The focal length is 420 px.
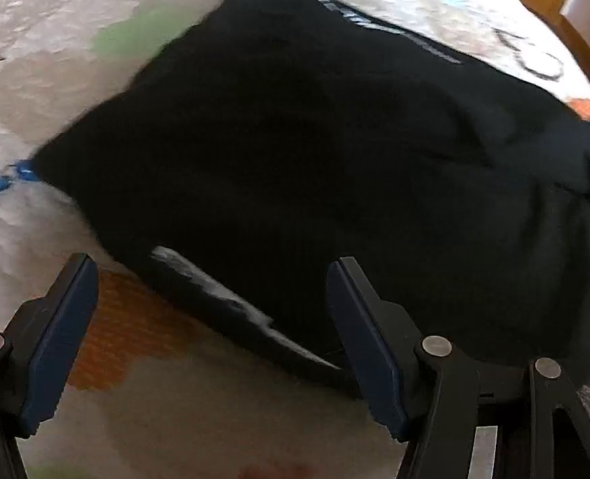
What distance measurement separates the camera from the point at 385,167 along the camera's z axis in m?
0.200

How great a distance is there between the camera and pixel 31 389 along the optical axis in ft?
0.205

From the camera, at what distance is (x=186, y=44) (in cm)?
21.2

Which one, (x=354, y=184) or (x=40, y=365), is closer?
(x=40, y=365)

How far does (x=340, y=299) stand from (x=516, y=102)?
0.244 m

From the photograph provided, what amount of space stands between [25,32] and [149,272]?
0.750 feet

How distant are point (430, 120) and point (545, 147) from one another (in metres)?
0.091

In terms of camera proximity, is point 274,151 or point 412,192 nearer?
point 274,151

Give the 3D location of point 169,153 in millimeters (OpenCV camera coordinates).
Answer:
(-52, -35, 162)

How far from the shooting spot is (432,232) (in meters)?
0.195

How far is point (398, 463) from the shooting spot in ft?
0.480

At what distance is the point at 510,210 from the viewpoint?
22.4 centimetres

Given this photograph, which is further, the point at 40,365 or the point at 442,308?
the point at 442,308

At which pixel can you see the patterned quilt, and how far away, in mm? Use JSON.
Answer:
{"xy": [1, 60], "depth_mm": 204}

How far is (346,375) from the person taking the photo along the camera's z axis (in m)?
0.148

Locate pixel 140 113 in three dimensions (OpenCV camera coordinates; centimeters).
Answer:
(-6.8, -5.5, 16.8)

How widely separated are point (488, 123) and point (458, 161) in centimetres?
3.6

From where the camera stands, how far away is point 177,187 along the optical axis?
0.508 feet
